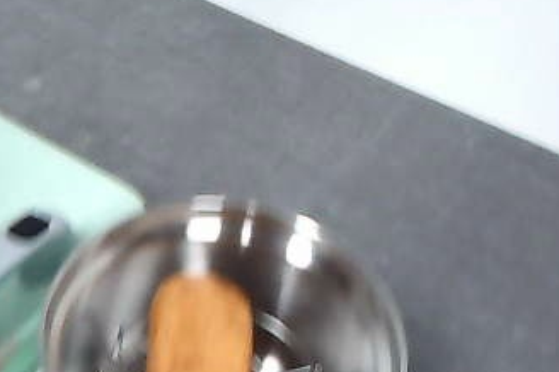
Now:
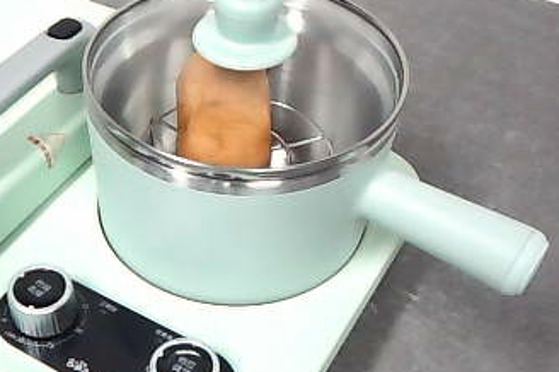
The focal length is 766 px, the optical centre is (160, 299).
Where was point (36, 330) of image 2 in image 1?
out of view
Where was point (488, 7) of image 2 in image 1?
[507, 162]
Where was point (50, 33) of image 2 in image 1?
[12, 229]
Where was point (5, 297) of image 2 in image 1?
out of view
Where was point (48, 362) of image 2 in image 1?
out of view
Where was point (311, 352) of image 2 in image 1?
out of view
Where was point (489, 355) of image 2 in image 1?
out of view
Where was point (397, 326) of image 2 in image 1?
out of view
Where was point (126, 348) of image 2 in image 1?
out of view
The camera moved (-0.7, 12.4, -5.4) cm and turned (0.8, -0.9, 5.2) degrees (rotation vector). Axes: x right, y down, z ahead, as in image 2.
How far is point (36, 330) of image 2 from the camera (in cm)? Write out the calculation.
Match in image 1: out of view, so can't triangulate
Estimated depth ~ 37.9 cm
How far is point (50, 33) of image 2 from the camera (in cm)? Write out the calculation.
Match in image 1: (12, 229)
Lens distortion: small
Corrected for the turn = (12, 229) rotated by (-0.8, 0.9, -5.2) degrees = (19, 253)
Disparity in y = 253 - 33 = 220 px
Pixels from centre = 253 - 299 = -46 px
Depth = (focal length * move down - pixels from centre * move ahead) / disparity = (766 * 12.4 - (-46) * (-5.4)) / 220 = (9498.4 - 248.4) / 220 = 9250 / 220 = 42.0 cm
